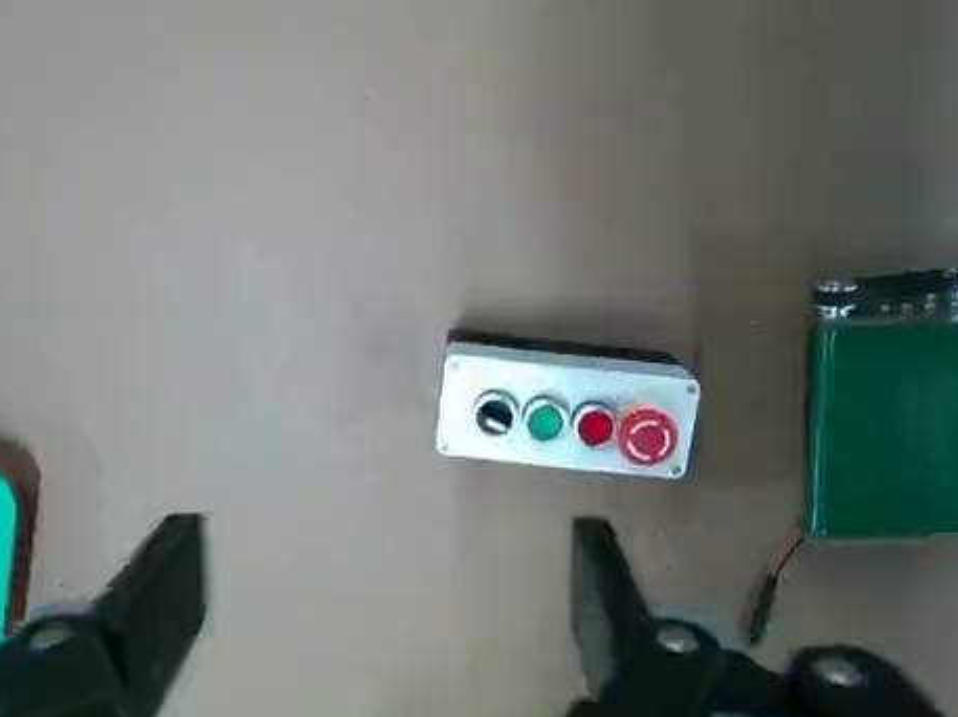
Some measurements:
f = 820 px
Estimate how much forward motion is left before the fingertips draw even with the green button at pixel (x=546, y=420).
371 mm
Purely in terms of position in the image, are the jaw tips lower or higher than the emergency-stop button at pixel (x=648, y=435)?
lower
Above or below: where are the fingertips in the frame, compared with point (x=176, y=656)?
above
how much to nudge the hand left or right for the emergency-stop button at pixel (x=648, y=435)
right: 140 mm
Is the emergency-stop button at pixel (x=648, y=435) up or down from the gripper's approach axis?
down
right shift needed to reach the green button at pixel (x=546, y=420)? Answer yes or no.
yes
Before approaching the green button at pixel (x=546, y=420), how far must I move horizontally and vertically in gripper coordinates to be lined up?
right: 75 mm, down: 89 mm
